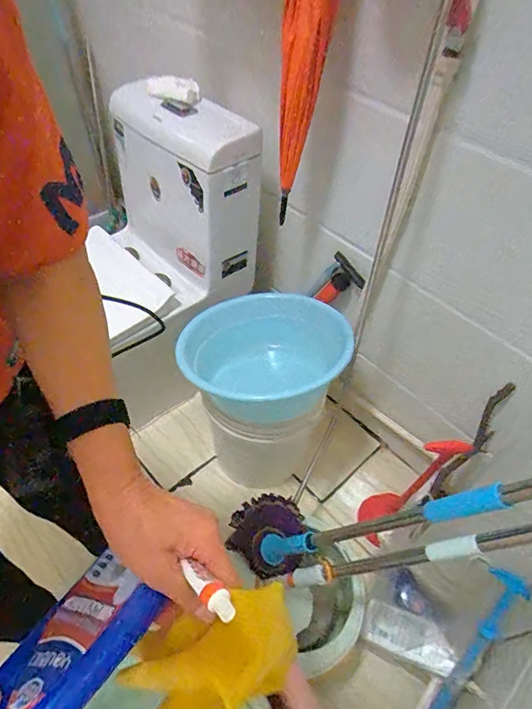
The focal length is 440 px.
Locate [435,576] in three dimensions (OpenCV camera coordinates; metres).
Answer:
(0.381, 0.499, 0.997)

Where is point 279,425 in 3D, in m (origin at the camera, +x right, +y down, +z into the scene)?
(0.030, 0.156, 0.975)

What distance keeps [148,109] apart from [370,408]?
97.2 cm

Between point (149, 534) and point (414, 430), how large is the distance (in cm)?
101.0

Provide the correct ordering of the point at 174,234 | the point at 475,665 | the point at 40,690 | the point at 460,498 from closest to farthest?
the point at 40,690, the point at 460,498, the point at 475,665, the point at 174,234

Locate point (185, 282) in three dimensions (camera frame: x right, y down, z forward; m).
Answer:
(-0.216, -0.193, 1.193)

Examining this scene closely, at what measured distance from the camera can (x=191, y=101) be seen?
3.300ft

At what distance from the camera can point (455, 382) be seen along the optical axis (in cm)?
106.3

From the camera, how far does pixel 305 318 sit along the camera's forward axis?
1053 mm

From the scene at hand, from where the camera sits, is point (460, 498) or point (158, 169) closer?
point (460, 498)

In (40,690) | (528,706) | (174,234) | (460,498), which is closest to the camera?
(40,690)

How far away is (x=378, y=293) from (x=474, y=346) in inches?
9.64

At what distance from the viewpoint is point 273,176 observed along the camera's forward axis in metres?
0.97

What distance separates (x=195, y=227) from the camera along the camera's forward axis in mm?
1060

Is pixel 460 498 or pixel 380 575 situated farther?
pixel 380 575

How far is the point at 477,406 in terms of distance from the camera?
40.68 inches

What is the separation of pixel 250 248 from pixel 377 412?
0.60m

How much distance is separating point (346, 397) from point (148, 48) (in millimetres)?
1029

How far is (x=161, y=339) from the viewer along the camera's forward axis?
1.33 meters

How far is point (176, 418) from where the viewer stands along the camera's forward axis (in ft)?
4.53

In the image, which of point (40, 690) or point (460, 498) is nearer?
point (40, 690)

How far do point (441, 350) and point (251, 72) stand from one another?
28.81 inches

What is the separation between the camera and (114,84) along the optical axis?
102.7 cm
